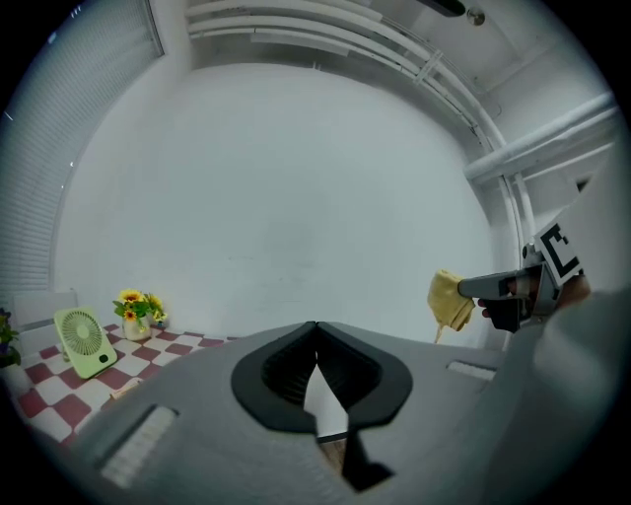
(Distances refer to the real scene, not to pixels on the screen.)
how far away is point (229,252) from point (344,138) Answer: approximately 82.2cm
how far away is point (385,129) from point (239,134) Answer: approximately 93.3cm
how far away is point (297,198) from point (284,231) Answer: approximately 15.1cm
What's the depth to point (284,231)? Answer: approximately 57.0cm
